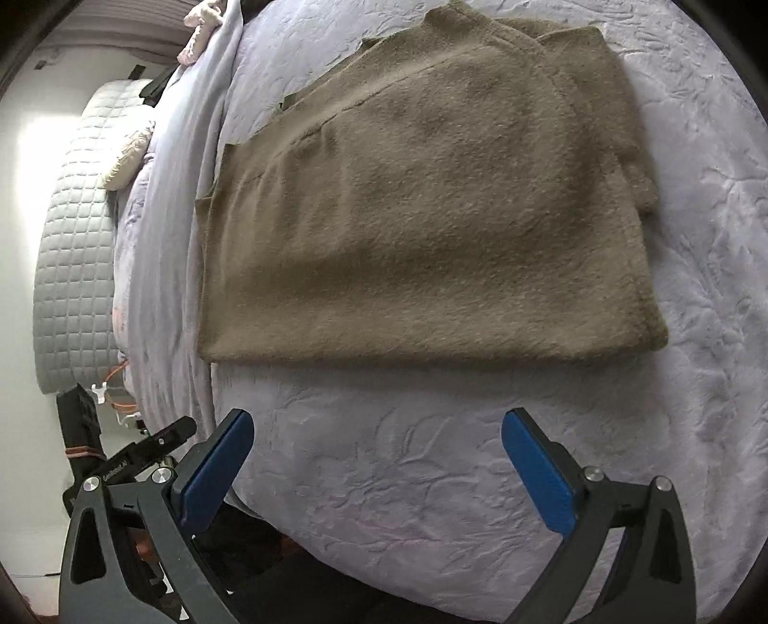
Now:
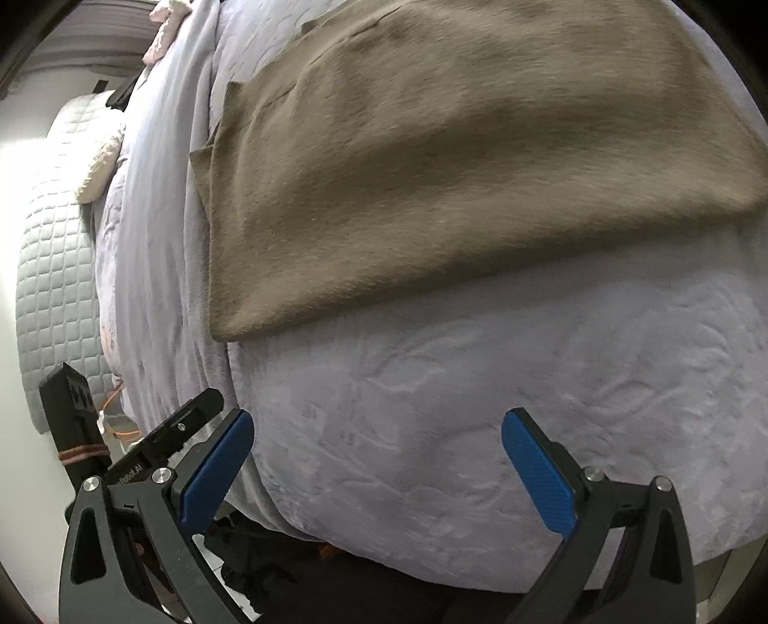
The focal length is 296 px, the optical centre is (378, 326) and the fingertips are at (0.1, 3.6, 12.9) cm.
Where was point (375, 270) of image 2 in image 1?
[282, 348]
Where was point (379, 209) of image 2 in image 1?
[292, 304]
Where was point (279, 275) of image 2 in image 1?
[240, 327]
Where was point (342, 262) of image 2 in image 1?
[270, 335]
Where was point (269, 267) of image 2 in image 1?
[235, 319]
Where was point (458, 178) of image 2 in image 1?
[336, 296]
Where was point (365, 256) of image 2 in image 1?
[280, 336]
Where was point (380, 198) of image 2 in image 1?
[293, 297]
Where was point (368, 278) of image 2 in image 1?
[279, 352]
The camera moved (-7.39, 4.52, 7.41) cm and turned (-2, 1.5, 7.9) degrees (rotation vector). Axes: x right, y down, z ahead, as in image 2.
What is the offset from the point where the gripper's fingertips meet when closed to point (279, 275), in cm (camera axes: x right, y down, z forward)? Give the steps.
Match in image 1: (240, 327)
Lens distortion: too large to triangulate
Depth ≈ 18.2 cm
Right of the camera ≈ -6.4 cm
Down from the camera ≈ -3.3 cm
Offset = (right, down, depth) − fingertips = (-6.4, -3.3, 18.2) − (0.1, 3.6, 12.9) = (-6.5, -6.9, 5.3) cm
If I closed now, would that point be between the fingertips? no
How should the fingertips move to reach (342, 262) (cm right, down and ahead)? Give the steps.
Match in image 1: (270, 335)
Lens distortion: too large to triangulate
Depth ≈ 14.9 cm
Right of the camera = (x − centre x) × depth ÷ focal length = (342 − 378) × 14.9 ÷ 296 = -1.8 cm
Down from the camera = (y − centre y) × depth ÷ focal length = (262 − 326) × 14.9 ÷ 296 = -3.2 cm
Offset = (right, down, depth) − fingertips = (-1.8, -3.2, 14.9) − (0.1, 3.6, 12.9) = (-1.9, -6.8, 2.0) cm
If I closed now, would that point be between the fingertips? no
